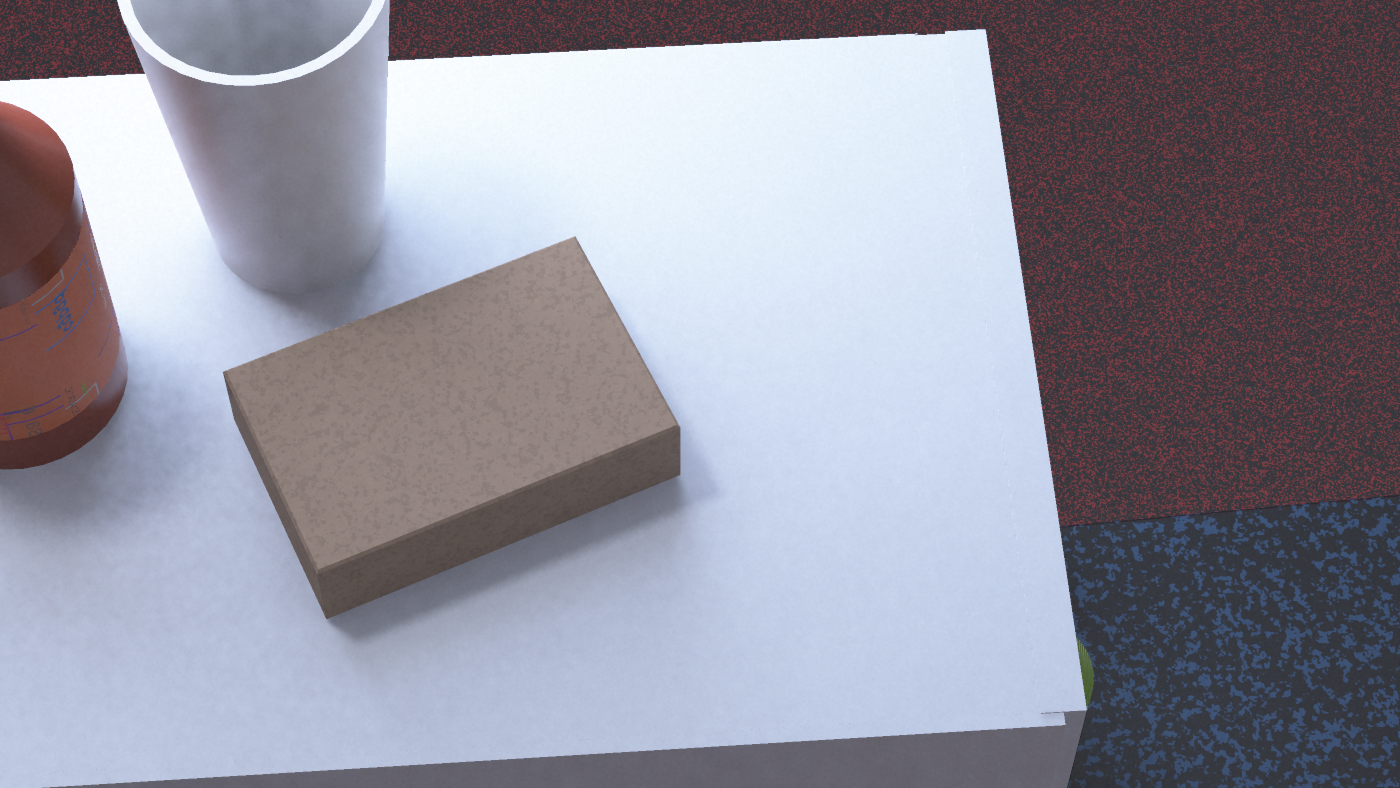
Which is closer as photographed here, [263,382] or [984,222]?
[263,382]

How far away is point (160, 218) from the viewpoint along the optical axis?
0.860m

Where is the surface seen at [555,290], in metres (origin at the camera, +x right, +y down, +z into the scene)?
(-0.038, -0.027, 0.817)

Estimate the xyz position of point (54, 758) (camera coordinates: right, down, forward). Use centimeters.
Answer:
(-16.1, 9.1, 77.4)

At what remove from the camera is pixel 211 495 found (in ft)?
2.670

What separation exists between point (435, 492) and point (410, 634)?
0.125 feet

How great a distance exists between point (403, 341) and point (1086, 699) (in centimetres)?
62.7

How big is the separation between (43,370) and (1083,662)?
68.1cm

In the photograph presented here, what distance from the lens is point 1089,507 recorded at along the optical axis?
2.402 meters

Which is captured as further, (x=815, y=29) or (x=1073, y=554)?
(x=815, y=29)

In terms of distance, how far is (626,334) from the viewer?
810 mm

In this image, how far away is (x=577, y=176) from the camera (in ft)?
2.848

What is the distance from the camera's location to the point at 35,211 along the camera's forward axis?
0.748 meters

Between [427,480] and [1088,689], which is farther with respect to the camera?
[1088,689]

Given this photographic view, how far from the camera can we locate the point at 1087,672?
1367 mm

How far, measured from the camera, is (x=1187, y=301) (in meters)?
2.502

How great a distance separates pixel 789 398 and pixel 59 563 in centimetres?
19.6
